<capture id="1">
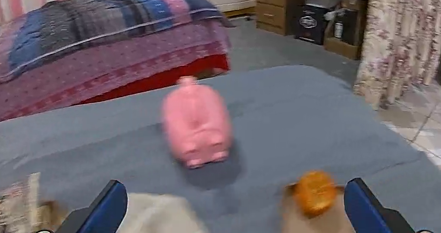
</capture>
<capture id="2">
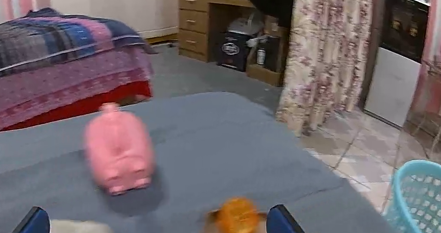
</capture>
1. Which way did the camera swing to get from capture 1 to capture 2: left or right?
right
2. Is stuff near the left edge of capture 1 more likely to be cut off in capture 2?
yes
